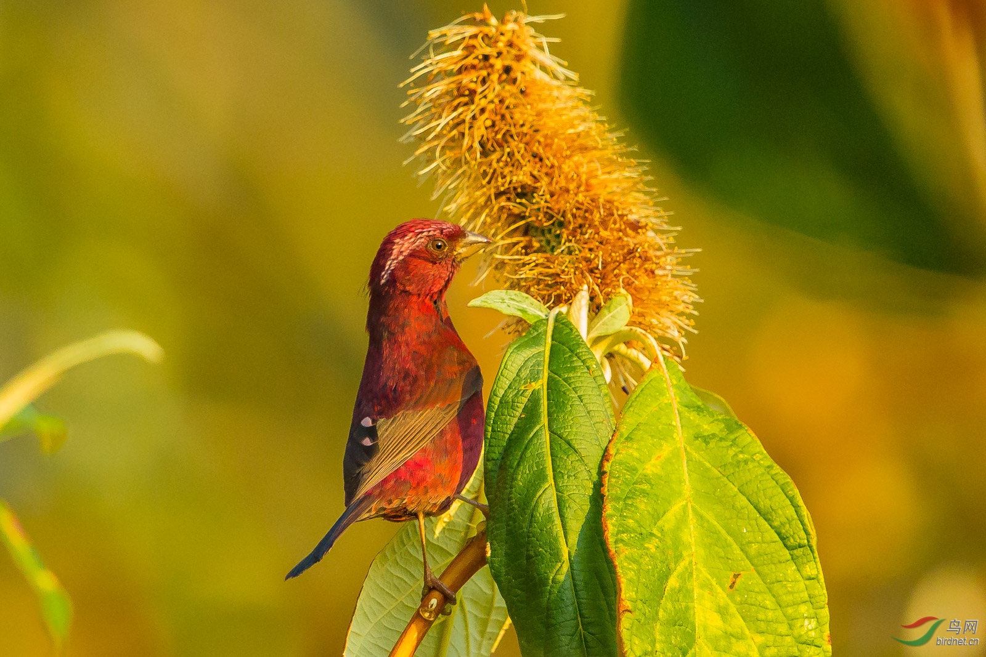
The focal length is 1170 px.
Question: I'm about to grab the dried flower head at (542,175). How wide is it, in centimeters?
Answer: 6 centimeters

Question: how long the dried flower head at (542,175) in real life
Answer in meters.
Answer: 0.14 meters

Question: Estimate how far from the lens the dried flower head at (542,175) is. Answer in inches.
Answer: 16 inches

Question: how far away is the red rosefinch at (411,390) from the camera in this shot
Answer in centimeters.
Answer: 38 centimeters

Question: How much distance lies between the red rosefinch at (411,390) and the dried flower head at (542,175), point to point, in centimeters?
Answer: 9 centimeters

